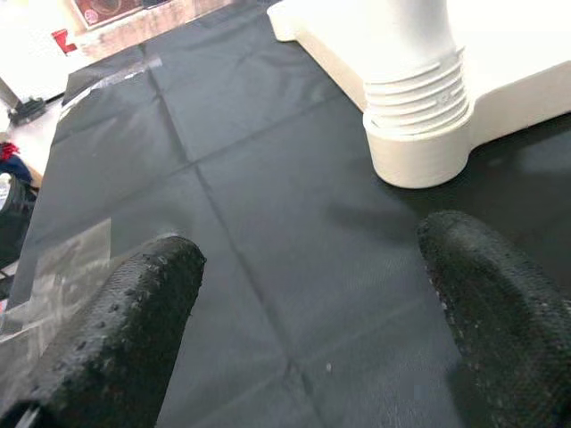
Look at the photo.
(1) What's the range from the camera to the point at x=515, y=201?
Solution: Roughly 184 mm.
(2) Depth check: is the point at x=144, y=171 in front of the point at x=159, y=108 from the camera's point of view? Write 1 for yes and 0 for no.
Solution: 1
(3) What's the distance to the point at x=161, y=227 from the camera position?
Solution: It's 252 mm away.
(4) Need depth of the point at x=487, y=373 from the camera.
Solution: Approximately 73 mm.
(5) Where along the depth axis is the point at x=275, y=374, counting from the camera?
Solution: Somewhere near 155 mm.
(6) Depth reading at the point at x=461, y=49?
Solution: The depth is 170 mm.
(7) What is the distance between the point at x=515, y=201 and the point at x=487, y=373, measured point to point?
Solution: That's roughly 140 mm.
